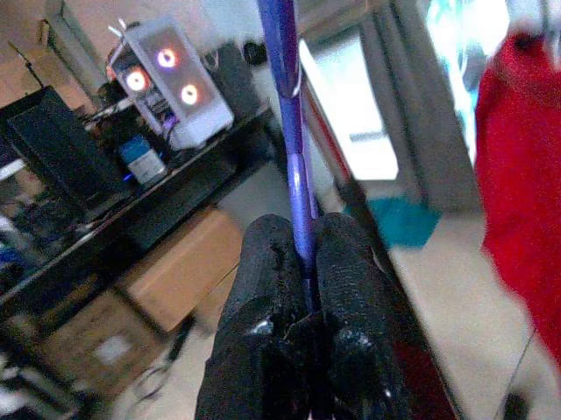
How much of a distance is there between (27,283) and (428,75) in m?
1.316

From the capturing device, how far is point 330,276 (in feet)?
0.222

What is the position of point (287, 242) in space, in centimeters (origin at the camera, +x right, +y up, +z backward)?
(0.1, -0.8, -8.0)

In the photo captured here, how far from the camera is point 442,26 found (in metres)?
1.063

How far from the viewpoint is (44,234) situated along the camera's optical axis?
1.200 meters

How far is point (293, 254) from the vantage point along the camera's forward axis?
0.254 feet

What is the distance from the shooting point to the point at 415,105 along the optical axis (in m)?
1.082

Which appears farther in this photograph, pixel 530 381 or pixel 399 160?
pixel 399 160

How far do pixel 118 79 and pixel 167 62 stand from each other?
0.301 m

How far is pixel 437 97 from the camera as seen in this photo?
103.6cm

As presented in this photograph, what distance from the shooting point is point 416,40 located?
0.992 metres

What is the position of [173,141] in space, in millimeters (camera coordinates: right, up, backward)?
(-423, 251, -1390)

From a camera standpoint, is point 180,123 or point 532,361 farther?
point 180,123

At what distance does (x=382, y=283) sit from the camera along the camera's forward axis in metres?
0.068

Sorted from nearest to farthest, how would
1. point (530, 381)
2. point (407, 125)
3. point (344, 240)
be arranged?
1. point (344, 240)
2. point (530, 381)
3. point (407, 125)

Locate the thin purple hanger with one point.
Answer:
(294, 166)

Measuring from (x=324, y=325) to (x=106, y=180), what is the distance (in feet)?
4.043

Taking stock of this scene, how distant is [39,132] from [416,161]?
118.7cm
